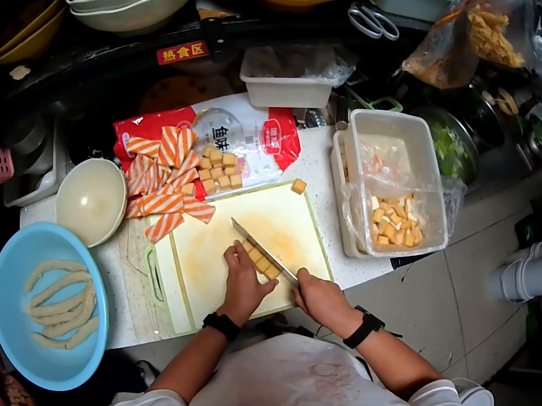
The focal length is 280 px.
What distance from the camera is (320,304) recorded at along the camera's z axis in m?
0.426

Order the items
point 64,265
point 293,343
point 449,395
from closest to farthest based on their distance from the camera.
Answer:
point 449,395
point 293,343
point 64,265

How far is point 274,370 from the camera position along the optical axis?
33.3 cm

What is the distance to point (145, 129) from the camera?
0.545m

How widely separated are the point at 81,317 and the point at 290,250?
48.5cm

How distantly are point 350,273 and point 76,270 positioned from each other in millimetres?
619

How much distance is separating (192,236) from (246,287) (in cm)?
16.8

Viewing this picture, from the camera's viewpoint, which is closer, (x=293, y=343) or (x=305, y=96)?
(x=293, y=343)

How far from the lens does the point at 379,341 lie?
38.1cm

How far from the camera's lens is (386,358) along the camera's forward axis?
0.356m

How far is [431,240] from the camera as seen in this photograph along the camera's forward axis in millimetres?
495

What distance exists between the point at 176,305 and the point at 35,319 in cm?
37.4

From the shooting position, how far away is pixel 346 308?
16.63 inches

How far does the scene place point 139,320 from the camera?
50.4cm

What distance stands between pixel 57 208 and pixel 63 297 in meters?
0.200

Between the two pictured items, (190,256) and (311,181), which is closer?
(190,256)

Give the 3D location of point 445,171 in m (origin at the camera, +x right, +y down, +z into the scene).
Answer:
(0.548, -0.109, 0.746)

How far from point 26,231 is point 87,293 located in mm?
249

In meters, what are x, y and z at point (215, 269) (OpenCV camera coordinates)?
(-0.113, 0.134, 0.546)

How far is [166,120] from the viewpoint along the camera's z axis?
546 millimetres

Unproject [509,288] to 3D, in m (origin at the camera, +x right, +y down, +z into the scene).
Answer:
(1.560, 0.502, 1.234)

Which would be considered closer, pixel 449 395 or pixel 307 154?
pixel 449 395

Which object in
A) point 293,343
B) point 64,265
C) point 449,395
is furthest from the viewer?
point 64,265
